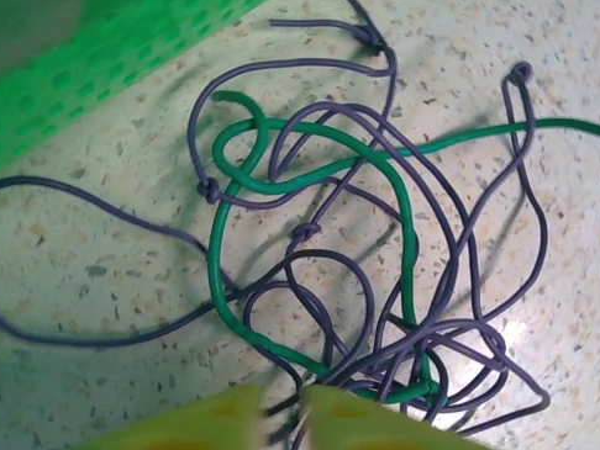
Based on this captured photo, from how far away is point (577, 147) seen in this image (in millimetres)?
159

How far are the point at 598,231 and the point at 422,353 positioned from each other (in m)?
0.075

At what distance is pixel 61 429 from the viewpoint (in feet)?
0.368

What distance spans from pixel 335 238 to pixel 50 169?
7.9cm

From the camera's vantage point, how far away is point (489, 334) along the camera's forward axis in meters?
0.136

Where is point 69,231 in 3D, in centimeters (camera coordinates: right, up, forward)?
(-5.9, -0.2, 12.1)

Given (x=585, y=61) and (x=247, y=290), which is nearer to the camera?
(x=247, y=290)

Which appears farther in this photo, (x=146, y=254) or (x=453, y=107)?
(x=453, y=107)

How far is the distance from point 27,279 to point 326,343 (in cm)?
7.8

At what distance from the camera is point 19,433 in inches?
4.33

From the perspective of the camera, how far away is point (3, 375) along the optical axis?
11.2cm

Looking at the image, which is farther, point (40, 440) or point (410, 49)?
point (410, 49)

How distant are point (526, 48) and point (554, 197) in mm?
51

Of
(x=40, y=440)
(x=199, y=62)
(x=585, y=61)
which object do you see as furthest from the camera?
(x=585, y=61)

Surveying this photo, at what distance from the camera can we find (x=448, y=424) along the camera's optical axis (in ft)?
0.436

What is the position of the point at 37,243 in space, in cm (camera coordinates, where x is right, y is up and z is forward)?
(-6.7, -0.5, 11.9)

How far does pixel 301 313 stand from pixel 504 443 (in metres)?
0.068

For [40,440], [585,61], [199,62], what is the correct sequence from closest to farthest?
[40,440]
[199,62]
[585,61]

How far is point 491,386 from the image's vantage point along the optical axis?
136mm

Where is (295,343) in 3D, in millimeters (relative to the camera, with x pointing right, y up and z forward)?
(-1, -32, 128)

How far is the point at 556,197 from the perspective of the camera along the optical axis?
153 mm

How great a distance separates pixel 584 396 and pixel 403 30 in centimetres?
12.3

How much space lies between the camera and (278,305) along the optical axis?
0.129 m
